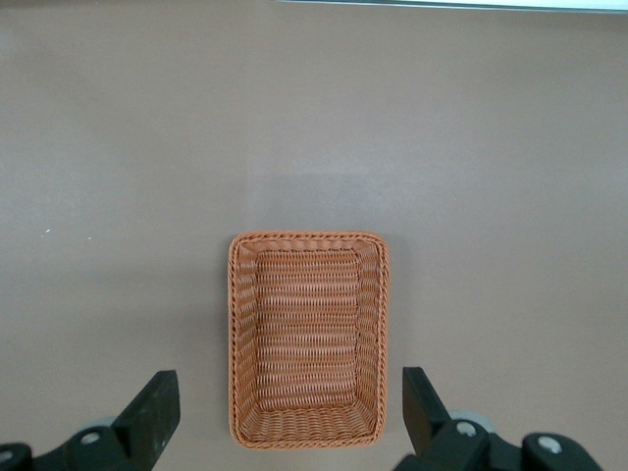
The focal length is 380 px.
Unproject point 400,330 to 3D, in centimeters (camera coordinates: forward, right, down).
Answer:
(64.9, 14.4, 15.9)

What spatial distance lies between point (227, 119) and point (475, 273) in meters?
0.491

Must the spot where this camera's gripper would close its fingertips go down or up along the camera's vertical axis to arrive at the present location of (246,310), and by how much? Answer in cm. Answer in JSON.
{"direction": "down", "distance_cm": 5.7}

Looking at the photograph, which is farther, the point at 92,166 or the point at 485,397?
the point at 485,397

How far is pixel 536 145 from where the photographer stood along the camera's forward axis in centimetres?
64.3

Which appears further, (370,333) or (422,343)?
(422,343)

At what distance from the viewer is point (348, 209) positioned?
0.634 m

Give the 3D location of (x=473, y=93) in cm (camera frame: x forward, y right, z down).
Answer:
(63.3, 26.4, -24.1)

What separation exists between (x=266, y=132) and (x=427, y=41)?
1.009 ft

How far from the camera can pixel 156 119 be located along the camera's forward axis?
0.612 meters

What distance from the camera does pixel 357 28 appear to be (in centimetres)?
62.0

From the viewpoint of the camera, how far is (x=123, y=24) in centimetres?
60.2

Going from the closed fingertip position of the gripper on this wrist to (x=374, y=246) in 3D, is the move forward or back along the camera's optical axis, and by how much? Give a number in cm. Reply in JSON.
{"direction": "forward", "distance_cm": 42.5}

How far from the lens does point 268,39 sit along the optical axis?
24.16 inches

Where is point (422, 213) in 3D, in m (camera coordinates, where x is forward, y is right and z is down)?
(0.640, 0.179, -0.040)

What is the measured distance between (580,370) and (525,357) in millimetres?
105

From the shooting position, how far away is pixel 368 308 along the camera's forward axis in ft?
2.008

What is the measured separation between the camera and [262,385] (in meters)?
0.638

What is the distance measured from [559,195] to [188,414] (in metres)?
0.736

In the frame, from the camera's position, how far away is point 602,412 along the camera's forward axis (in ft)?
2.207

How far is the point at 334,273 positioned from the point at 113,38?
520 millimetres

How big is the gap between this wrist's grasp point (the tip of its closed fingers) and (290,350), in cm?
49.3

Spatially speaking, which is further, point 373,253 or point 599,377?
point 599,377

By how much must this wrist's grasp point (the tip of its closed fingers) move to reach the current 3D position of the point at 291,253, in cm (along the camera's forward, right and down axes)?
(46.5, -3.0, -3.2)

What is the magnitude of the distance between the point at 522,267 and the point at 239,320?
486 mm
